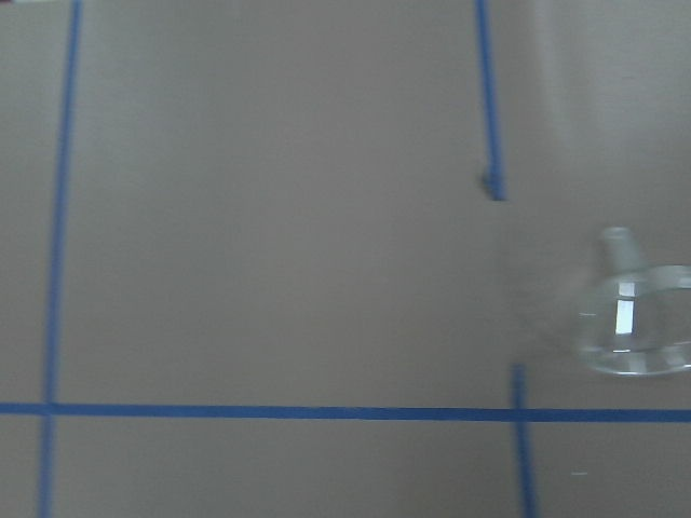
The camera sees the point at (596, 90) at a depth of 429 millimetres.
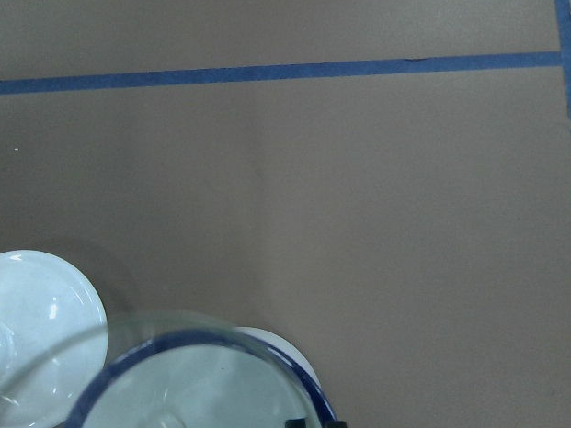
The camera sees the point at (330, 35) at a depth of 279 millimetres.
